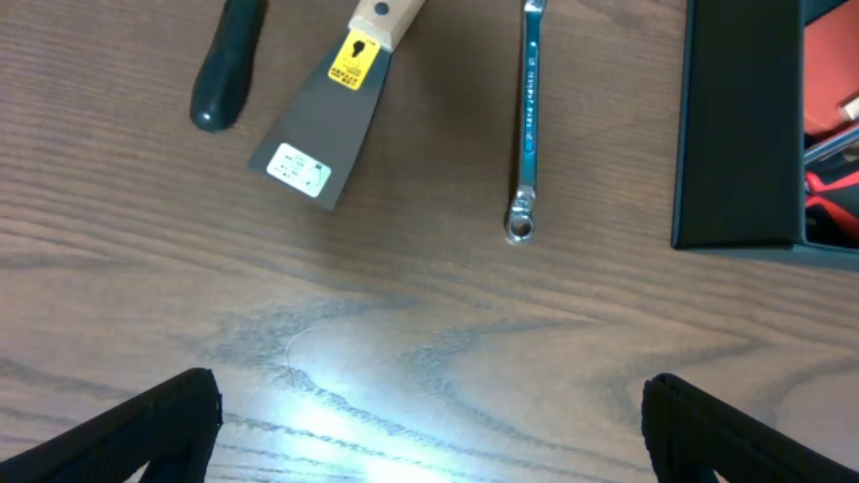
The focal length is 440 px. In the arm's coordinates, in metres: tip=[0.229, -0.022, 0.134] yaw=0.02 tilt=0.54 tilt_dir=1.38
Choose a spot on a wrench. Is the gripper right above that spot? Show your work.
Wrench: pixel (520, 216)
Going straight down, the gripper lands at: (397, 323)
Offset right in the image: about 0.066 m
Offset up in the image: about 0.060 m
Image right, in the arm's axes = (cos(yaw), sin(yaw)) = (cos(0.02), sin(0.02)) = (1.000, 0.020)
Image up, in the arm's axes = (-sin(yaw), cos(yaw)) = (-0.020, 1.000)
Move = offset right * image right + offset up * image up = 0.066 * (1.000, 0.020) + 0.060 * (-0.020, 1.000) = (0.065, 0.061) m
Goal = tip + move = (0.229, -0.022) + (0.065, 0.061) = (0.294, 0.039) m
Length of the move = sqrt(0.065^2 + 0.061^2) = 0.089 m
Lined up (within 0.02 m)? 0.089 >= 0.02, so no
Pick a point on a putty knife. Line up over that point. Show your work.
Putty knife: pixel (305, 154)
Going straight down, the gripper lands at: (397, 323)
Offset right in the image: about -0.051 m
Offset up in the image: about 0.089 m
Image right, in the arm's axes = (cos(yaw), sin(yaw)) = (cos(0.02), sin(0.02)) = (1.000, 0.020)
Image up, in the arm's axes = (-sin(yaw), cos(yaw)) = (-0.020, 1.000)
Move = offset right * image right + offset up * image up = -0.051 * (1.000, 0.020) + 0.089 * (-0.020, 1.000) = (-0.053, 0.088) m
Goal = tip + move = (0.229, -0.022) + (-0.053, 0.088) = (0.176, 0.066) m
Length of the move = sqrt((-0.053)^2 + 0.088^2) = 0.103 m
Lined up already (within 0.02 m)? 0.103 >= 0.02, so no
